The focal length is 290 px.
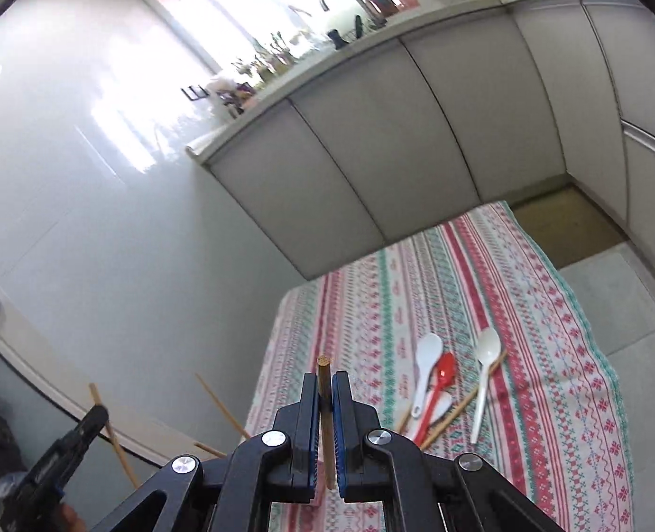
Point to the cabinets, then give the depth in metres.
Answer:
(372, 163), 0.936 metres

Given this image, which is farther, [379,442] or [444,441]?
[444,441]

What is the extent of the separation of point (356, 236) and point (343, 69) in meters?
0.623

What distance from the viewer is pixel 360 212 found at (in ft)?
3.476

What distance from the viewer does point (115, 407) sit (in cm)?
34.3

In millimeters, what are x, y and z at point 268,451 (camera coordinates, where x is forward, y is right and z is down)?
(65, -16, 49)

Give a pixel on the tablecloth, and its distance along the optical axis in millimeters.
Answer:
(514, 305), 368 millimeters

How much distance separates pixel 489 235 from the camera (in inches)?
19.65

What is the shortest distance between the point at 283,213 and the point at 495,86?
89.8 centimetres

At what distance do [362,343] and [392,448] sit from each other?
1.456 ft

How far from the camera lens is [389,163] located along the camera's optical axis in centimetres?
92.8

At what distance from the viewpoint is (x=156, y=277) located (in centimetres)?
66.2

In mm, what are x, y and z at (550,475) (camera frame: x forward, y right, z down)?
(178, 241, 209)

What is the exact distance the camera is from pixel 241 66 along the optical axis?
1.220m

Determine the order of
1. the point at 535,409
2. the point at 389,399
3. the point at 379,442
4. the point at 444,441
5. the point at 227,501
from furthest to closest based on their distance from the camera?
1. the point at 389,399
2. the point at 444,441
3. the point at 535,409
4. the point at 379,442
5. the point at 227,501

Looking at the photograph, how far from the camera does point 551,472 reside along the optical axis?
7.06 inches

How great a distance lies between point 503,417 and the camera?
0.265 metres

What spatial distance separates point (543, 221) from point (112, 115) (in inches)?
58.67

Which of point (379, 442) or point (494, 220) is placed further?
point (494, 220)
